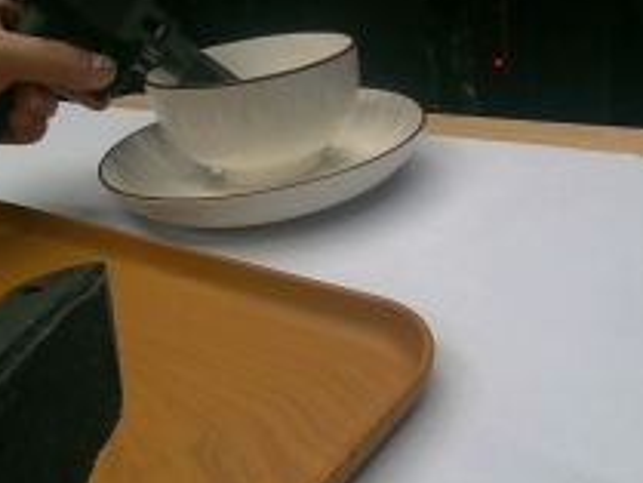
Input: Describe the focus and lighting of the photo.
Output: Slightly blurry and grainy, with soft, dim light.
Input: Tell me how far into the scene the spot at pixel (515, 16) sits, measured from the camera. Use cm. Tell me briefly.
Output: Approximately 169.8 centimetres.
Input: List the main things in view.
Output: A white bowl on a matching dish, a brown wooden tray, a white tabletop, a hand, and dark gripper parts are in view.
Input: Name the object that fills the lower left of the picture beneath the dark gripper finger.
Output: It is a brown wooden tray with a raised rim and rounded corner.
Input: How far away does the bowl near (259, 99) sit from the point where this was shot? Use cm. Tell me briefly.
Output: The depth is 31.9 centimetres.
